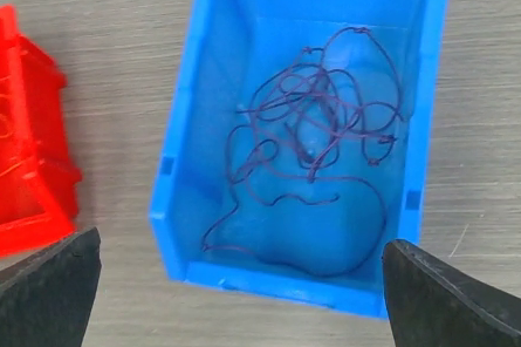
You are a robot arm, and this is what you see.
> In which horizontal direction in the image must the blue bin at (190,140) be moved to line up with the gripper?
right
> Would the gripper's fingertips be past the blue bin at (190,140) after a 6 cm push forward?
nope
